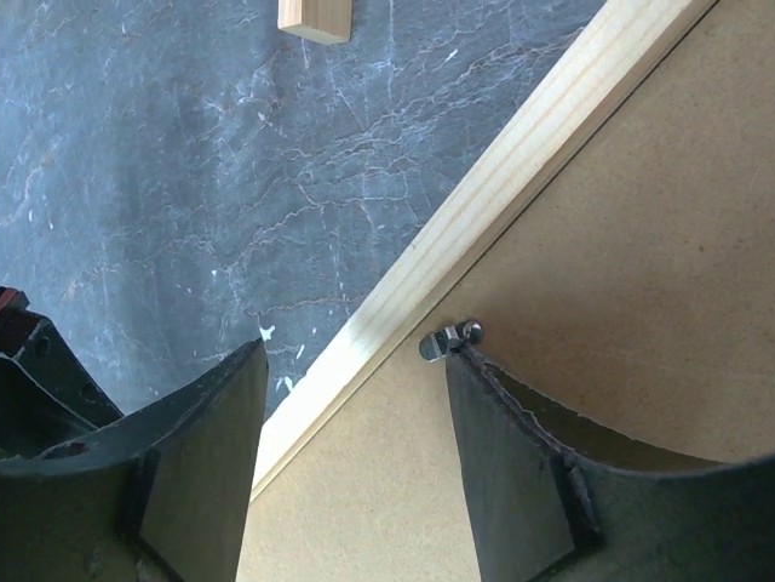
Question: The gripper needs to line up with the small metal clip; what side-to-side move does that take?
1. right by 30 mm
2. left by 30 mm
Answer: 1

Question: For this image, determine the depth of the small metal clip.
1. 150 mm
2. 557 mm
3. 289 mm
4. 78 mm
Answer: 1

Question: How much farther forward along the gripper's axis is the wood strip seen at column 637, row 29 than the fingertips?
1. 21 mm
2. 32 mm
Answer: 2

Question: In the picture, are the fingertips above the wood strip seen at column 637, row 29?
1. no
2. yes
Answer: 1

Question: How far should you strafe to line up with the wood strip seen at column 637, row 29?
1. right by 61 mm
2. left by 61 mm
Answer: 1

